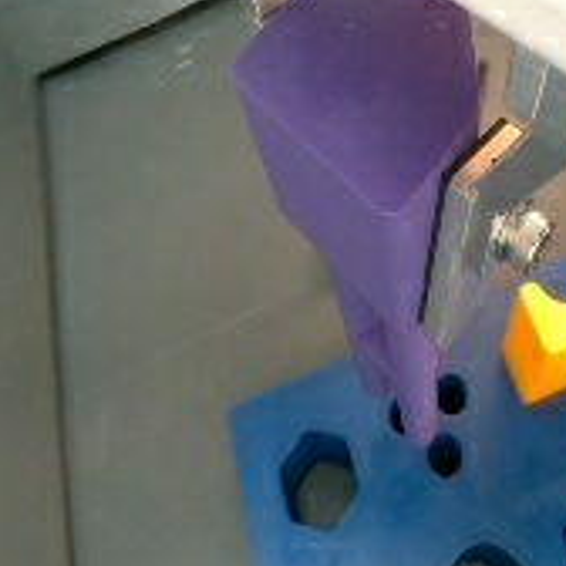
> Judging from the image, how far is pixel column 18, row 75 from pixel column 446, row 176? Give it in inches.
18.9 inches
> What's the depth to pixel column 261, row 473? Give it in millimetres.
286 millimetres
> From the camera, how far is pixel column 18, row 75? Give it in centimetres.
49.8 centimetres
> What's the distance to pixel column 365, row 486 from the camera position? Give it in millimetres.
272 millimetres
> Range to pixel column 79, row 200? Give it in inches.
18.0 inches
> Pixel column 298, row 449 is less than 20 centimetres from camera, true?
no
